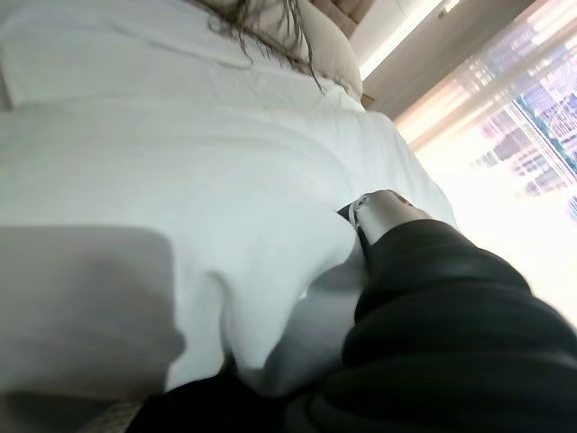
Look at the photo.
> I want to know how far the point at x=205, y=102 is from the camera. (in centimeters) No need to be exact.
It's about 63 cm away.
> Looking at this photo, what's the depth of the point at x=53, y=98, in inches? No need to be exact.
Estimated at 15 in.
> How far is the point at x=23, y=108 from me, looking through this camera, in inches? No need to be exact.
Roughly 14 in.
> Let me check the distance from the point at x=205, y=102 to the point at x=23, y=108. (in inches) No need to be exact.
They're about 13 in apart.
